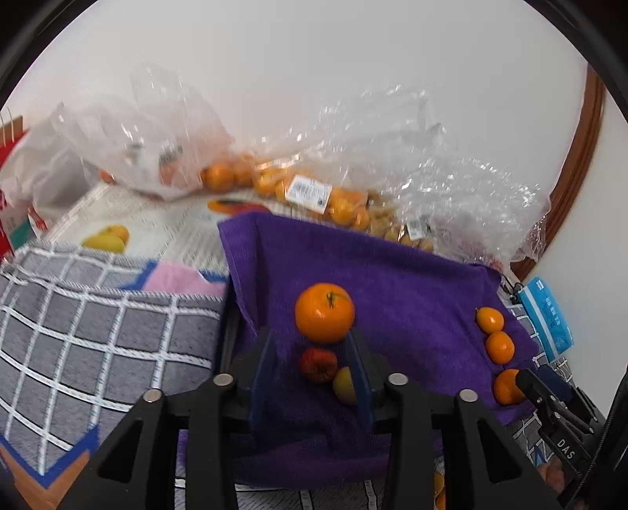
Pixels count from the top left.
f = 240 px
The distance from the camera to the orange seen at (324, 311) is 15.3 cm.
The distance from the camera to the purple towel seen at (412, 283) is 26.2 cm.
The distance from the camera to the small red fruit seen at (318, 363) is 13.8 cm.
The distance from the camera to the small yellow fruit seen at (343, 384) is 13.4 cm.
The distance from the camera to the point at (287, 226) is 21.8 cm.
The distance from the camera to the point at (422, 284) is 26.6 cm.
